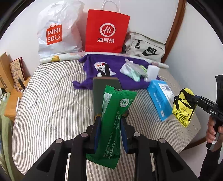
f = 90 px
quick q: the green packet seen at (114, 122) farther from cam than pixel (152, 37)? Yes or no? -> no
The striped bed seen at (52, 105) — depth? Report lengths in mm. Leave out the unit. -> 221
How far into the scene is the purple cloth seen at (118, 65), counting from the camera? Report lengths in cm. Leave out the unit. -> 40.7
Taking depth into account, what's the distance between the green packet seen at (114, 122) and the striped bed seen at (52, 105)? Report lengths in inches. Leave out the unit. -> 8.6
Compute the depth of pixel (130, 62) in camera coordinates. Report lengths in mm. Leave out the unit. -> 356
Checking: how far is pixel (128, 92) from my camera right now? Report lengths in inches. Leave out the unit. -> 3.9
